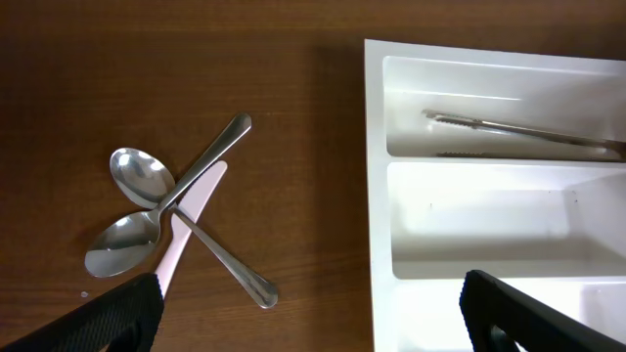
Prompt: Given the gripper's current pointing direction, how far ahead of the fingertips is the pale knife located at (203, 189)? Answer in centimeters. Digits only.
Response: 18.9

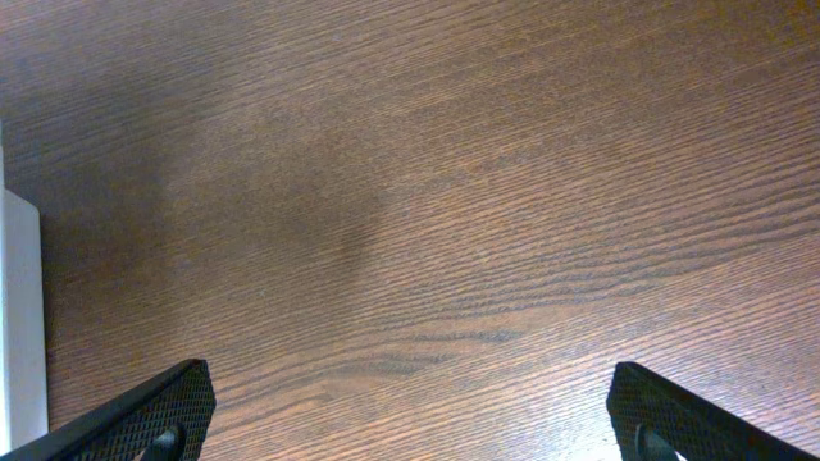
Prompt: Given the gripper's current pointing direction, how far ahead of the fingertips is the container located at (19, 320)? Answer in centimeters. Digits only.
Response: 9.0

